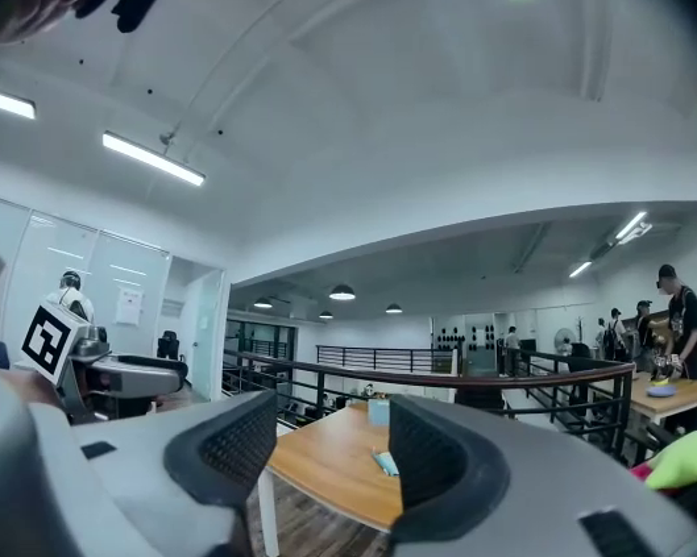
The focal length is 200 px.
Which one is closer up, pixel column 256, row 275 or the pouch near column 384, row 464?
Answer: Looking at pixel column 256, row 275 and the pouch near column 384, row 464, the camera sits closer to the pouch near column 384, row 464.
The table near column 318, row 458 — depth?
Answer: The depth of the table near column 318, row 458 is 0.63 m.
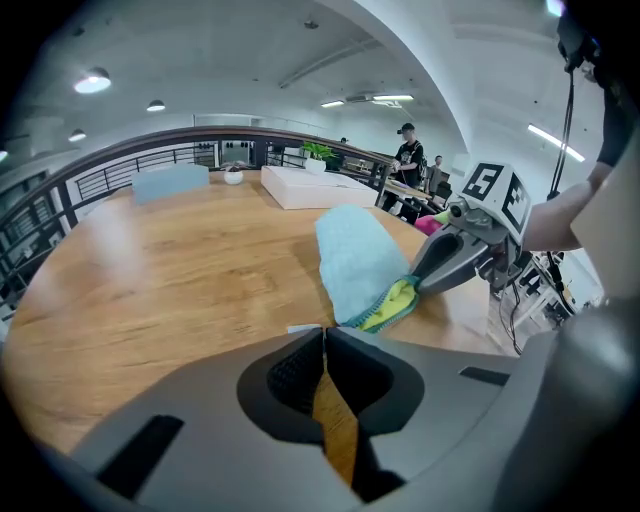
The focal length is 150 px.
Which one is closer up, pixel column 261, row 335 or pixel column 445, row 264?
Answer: Looking at pixel column 261, row 335 and pixel column 445, row 264, the camera sits closer to pixel column 261, row 335.
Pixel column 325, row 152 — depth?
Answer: The depth of pixel column 325, row 152 is 0.39 m.
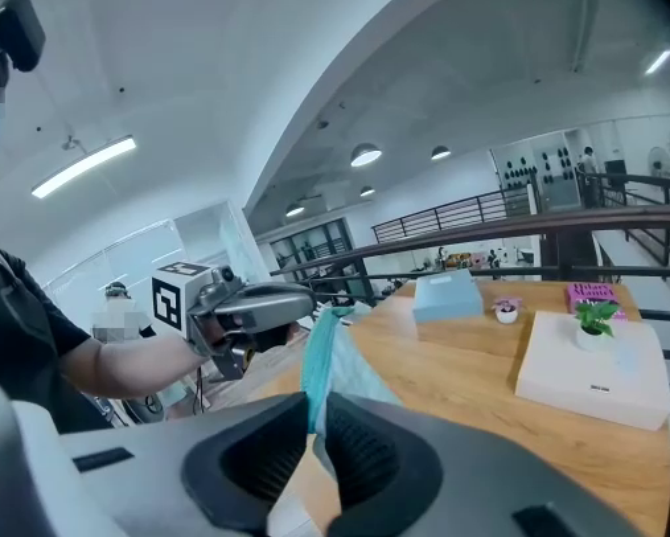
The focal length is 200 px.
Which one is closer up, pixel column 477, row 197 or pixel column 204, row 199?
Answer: Looking at pixel column 477, row 197 and pixel column 204, row 199, the camera sits closer to pixel column 204, row 199.
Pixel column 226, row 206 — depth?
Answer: The depth of pixel column 226, row 206 is 2.84 m.
